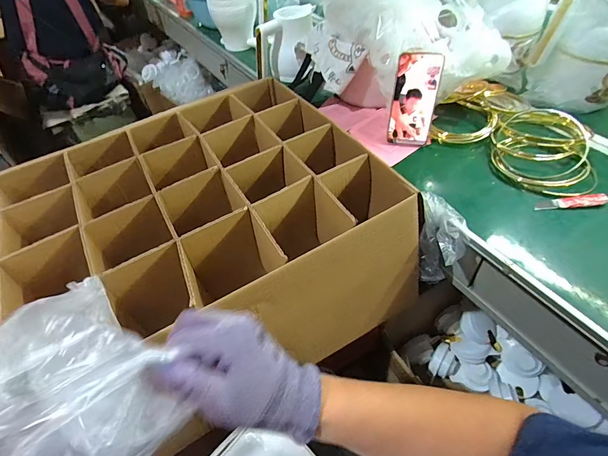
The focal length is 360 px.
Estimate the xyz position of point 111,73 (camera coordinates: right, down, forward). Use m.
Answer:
(-0.816, -0.653, 1.503)

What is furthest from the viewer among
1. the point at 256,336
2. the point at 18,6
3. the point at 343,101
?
the point at 18,6

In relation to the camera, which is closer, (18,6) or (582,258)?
(582,258)

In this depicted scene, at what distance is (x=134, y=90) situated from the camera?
1662 millimetres

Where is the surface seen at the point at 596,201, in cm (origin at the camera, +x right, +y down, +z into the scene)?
(45.6, -4.1, 57.5)

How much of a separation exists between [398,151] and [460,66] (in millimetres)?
185

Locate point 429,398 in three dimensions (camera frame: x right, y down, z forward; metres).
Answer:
(0.114, 0.155, 0.331)

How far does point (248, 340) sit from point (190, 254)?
29.3 centimetres

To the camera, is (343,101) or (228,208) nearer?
(228,208)

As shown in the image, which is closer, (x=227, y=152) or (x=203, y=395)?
(x=203, y=395)

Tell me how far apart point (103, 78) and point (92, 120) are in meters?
0.18

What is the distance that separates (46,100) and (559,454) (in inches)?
72.37

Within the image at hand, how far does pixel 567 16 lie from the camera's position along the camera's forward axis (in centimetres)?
68.8

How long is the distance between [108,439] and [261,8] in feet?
3.57

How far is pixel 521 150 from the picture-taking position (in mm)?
684

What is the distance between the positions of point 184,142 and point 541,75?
78.7 centimetres

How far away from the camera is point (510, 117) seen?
0.73m

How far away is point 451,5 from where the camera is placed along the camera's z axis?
69.7cm

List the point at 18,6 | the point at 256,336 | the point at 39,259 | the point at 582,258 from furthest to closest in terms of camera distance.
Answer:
the point at 18,6, the point at 582,258, the point at 39,259, the point at 256,336

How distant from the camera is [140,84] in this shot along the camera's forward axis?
163.8 cm

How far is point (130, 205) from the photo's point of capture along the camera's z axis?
564mm

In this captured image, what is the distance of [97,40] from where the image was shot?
56.27 inches

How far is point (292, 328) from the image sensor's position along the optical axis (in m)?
0.52
